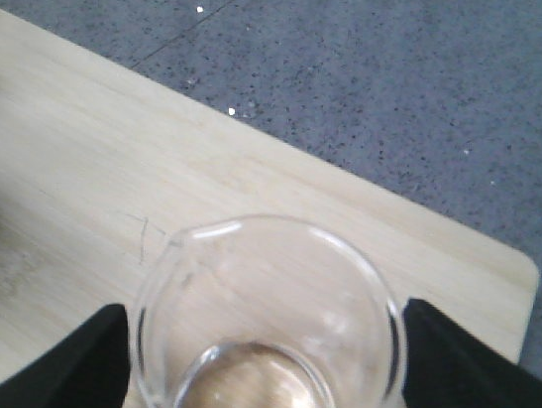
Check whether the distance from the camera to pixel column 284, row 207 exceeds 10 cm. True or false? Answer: true
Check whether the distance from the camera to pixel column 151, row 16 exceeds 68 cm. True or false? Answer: false
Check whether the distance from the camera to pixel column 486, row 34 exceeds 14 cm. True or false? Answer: true
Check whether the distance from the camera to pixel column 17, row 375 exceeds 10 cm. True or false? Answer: false
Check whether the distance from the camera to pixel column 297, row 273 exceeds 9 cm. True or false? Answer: true
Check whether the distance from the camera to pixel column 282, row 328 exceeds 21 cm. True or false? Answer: false
